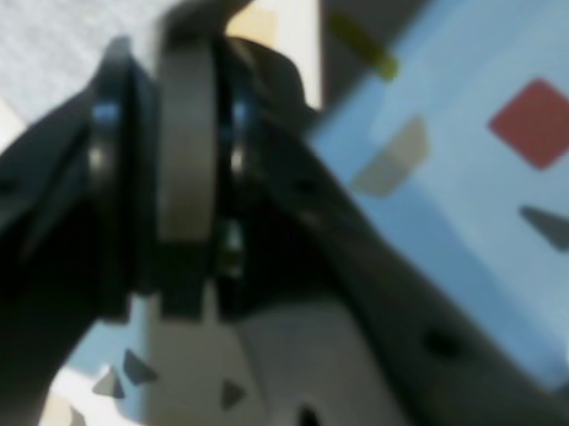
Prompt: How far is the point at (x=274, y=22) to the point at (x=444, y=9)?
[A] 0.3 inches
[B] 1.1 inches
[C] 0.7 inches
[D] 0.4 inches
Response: B

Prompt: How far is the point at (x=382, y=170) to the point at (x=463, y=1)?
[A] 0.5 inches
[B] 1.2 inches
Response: B

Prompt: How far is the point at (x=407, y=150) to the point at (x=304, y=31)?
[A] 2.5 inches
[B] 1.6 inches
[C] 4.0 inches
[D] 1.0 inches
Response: D

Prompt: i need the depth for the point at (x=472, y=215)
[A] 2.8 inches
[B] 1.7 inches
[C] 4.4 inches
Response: C

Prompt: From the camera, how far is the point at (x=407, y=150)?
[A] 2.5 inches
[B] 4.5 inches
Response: B

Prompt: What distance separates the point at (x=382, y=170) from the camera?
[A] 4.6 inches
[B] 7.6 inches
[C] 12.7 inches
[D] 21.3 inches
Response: A

